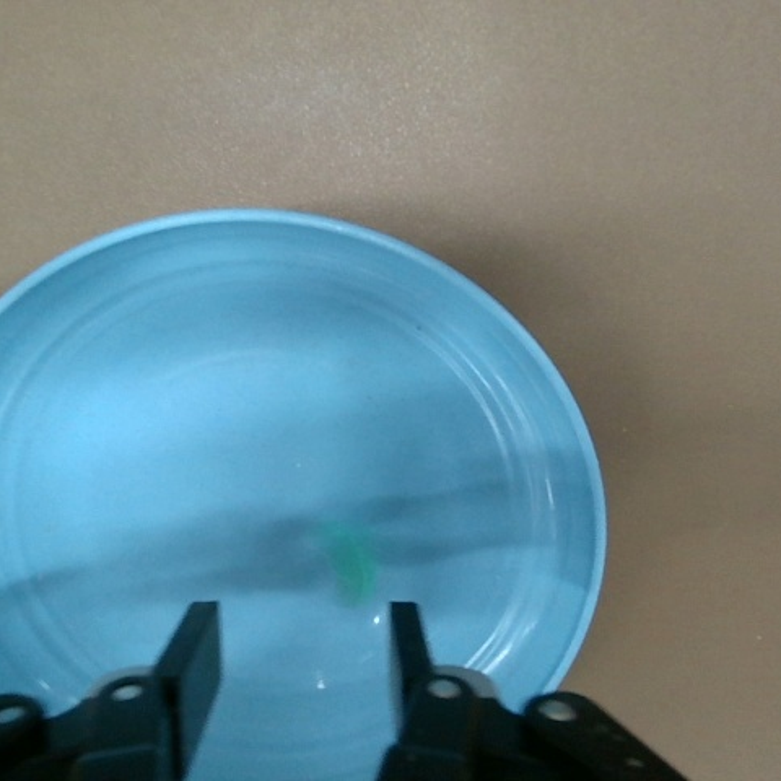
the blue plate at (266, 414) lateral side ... Left
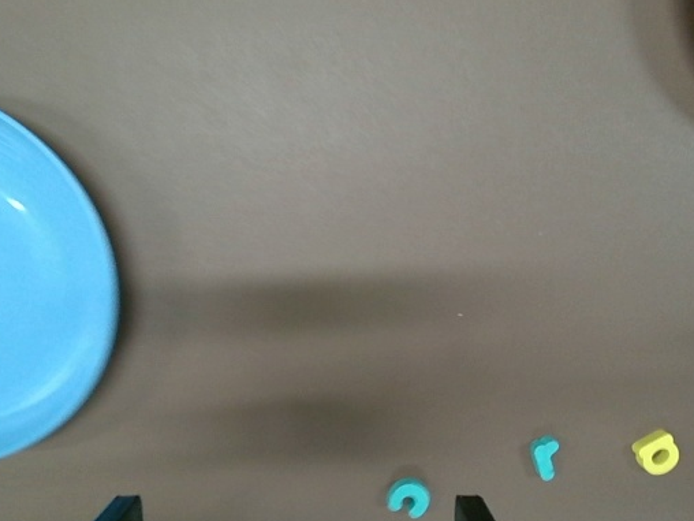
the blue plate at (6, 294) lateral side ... Left
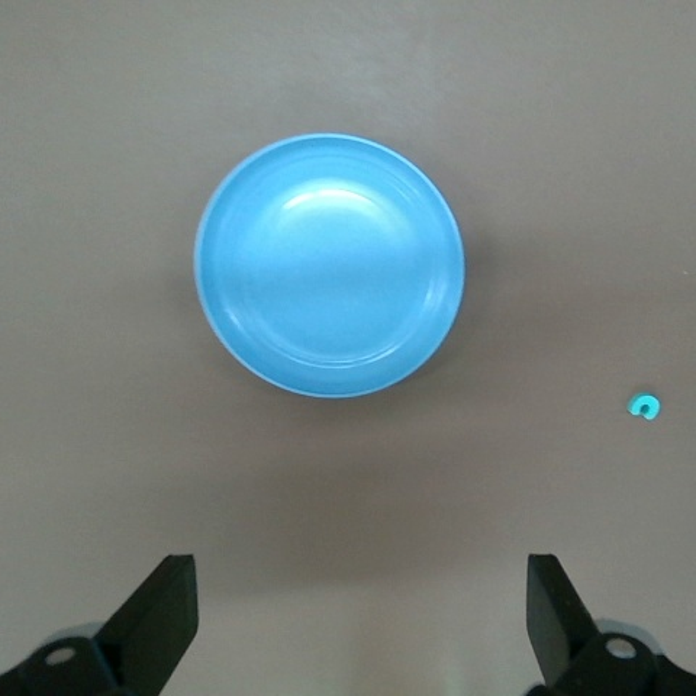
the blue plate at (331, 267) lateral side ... Left
